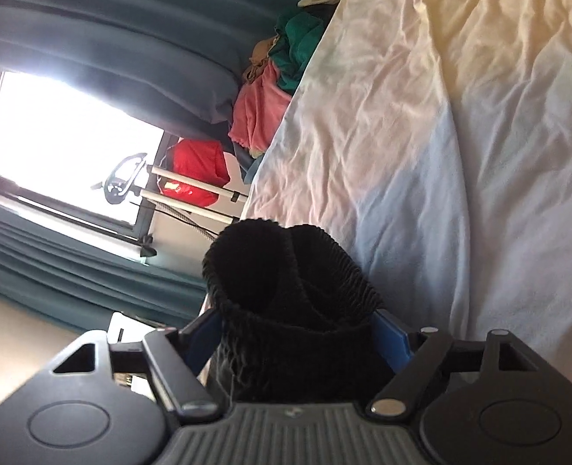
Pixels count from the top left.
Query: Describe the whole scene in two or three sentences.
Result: A gripper is positioned over a bed, with a dark ribbed piece of fabric between its black fingers. The bed has a pale, wrinkled cover, and some red and green cloth lies near its far edge. Behind it, a bright window is framed by grey-blue curtains, and the view is tilted.
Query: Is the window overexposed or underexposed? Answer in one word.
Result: Overexposed
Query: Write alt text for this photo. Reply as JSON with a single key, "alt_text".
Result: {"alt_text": "Tilted view of a black gripper at a dark ribbed cloth on a pale, wrinkled bed cover, with a bright curtained window behind."}
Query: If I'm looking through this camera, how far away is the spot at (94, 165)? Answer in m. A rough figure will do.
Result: 1.7m.
